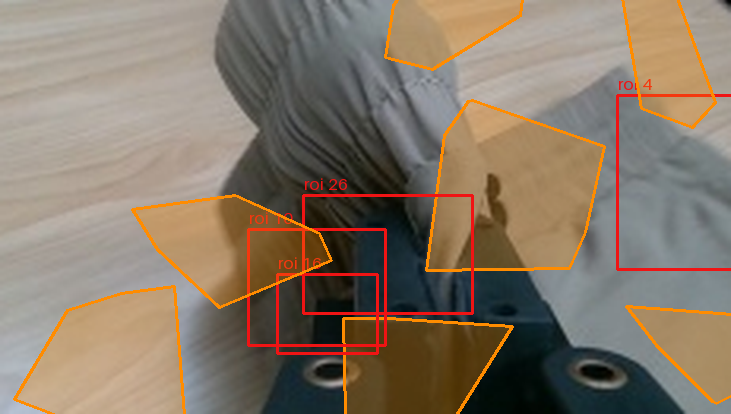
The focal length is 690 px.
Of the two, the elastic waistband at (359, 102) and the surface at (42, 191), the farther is the surface at (42, 191).
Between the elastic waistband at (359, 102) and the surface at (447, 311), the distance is 4 centimeters.
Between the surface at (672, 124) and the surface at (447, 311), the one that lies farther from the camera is the surface at (672, 124).
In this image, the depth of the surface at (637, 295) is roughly 29 centimeters.
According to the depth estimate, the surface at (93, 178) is 25 centimeters from the camera.
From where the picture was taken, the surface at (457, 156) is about 11 centimeters away.
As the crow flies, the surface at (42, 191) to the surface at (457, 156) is 18 centimeters.
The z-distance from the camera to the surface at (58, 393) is 20 centimeters.
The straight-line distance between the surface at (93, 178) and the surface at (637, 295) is 22 centimeters.
